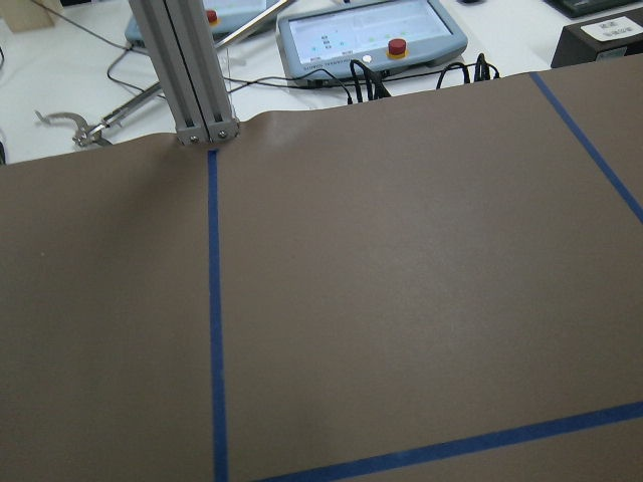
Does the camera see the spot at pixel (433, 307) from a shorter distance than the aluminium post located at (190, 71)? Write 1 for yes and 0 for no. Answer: 1
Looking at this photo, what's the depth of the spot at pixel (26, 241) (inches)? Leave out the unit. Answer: 18.7
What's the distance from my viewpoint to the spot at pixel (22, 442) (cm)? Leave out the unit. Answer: 35.0
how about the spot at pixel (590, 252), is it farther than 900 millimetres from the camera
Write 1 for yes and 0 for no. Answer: 0
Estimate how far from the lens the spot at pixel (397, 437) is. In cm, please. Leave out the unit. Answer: 33.0
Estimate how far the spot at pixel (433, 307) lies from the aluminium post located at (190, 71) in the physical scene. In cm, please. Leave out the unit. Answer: 33.1
